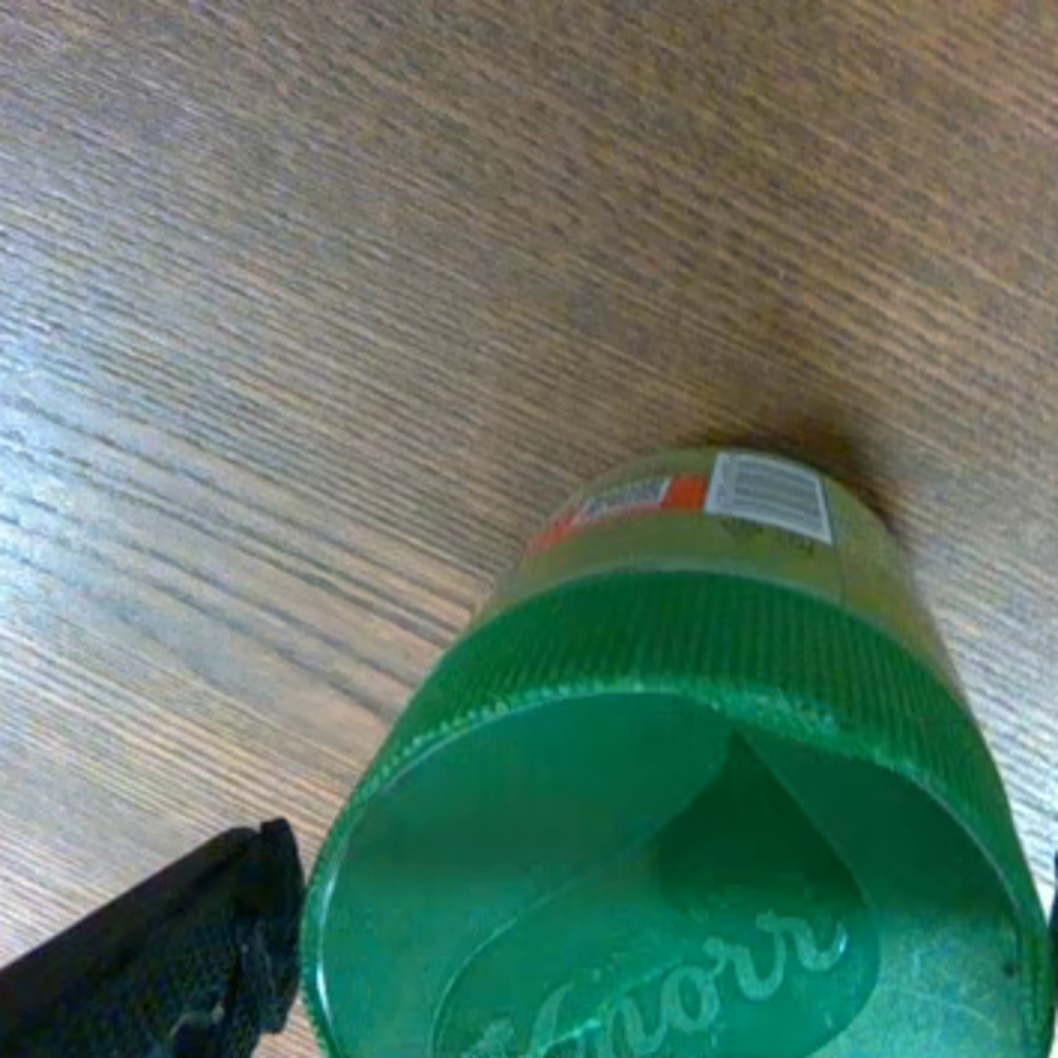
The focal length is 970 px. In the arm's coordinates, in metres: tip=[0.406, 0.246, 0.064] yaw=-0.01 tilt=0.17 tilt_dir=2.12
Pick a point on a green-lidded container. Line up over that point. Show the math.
Green-lidded container: at (670, 868)
Spot straight below the gripper: (649, 890)
Gap right in the picture ≈ 0.003 m
Gap up in the picture ≈ 0.012 m
Picture right, in the arm's axes = (cos(yaw), sin(yaw)) = (cos(-0.01), sin(-0.01)) = (1.000, -0.010)
Picture up, in the arm's axes = (-sin(yaw), cos(yaw)) = (0.010, 1.000)
Move = gap right × picture right + gap up × picture up = 0.003 × (1.000, -0.010) + 0.012 × (0.010, 1.000) = (0.003, 0.012) m
New position = tip + move = (0.406, 0.246) + (0.003, 0.012) = (0.409, 0.258) m
Distance to move = √(0.003² + 0.012²) = 0.012 m
Lined up already (within 0.02 m)? 0.012 < 0.02, so yes
